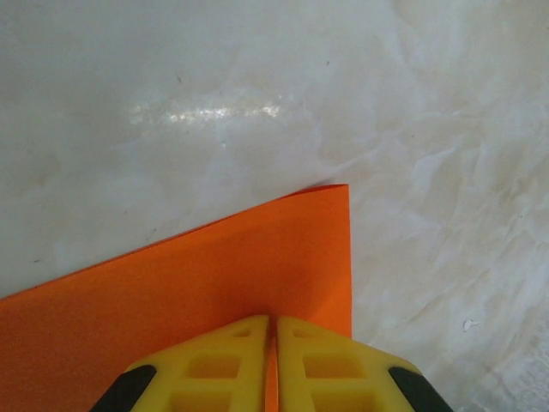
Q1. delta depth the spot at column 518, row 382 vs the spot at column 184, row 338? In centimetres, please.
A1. About 17.2cm.

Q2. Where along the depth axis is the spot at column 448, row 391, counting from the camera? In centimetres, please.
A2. Looks like 18.1cm.

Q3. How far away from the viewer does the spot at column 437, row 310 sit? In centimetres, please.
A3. 14.5cm, roughly.

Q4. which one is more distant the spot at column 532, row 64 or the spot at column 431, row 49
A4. Probably the spot at column 532, row 64.

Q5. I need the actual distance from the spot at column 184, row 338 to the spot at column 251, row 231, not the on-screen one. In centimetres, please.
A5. Close to 3.0cm.

